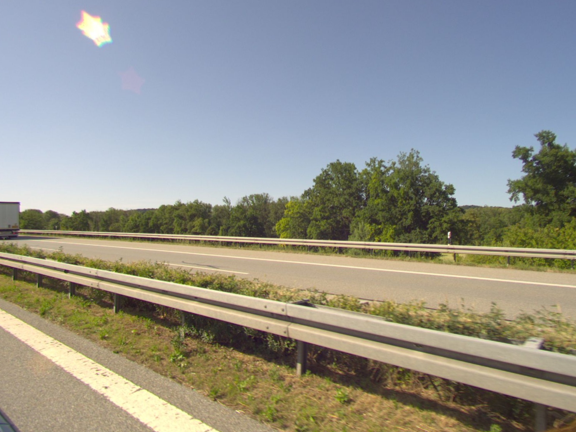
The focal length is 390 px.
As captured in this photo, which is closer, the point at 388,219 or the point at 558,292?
the point at 558,292

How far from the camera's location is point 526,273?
12575 millimetres

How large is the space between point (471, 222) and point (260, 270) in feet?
224

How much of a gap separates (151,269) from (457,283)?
36.1ft

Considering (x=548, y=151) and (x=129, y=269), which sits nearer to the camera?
(x=129, y=269)

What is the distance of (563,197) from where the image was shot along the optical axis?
5222 cm

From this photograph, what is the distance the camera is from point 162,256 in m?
20.6

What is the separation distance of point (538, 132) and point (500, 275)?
5174 cm

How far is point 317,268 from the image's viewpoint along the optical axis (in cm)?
1497

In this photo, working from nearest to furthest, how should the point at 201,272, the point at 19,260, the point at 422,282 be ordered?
the point at 19,260, the point at 422,282, the point at 201,272

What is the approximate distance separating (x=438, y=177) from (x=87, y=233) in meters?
63.9

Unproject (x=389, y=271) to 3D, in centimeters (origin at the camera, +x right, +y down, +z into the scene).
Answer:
(358, 191, 1359)

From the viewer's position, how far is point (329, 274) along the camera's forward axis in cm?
1303

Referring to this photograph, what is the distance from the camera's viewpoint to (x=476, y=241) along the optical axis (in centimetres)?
1768

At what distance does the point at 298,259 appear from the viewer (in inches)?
716

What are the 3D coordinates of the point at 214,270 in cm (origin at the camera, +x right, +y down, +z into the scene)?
(-274, 198, 1444)

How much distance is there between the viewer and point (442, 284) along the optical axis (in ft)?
35.0

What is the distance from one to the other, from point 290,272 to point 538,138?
5415 centimetres

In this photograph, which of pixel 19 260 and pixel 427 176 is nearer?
pixel 19 260

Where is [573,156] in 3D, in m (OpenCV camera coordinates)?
(37.80, -7.62, 50.62)

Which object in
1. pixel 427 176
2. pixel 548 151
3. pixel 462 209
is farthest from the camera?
pixel 427 176

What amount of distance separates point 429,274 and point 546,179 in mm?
51862

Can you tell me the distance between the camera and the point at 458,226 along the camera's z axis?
7115cm
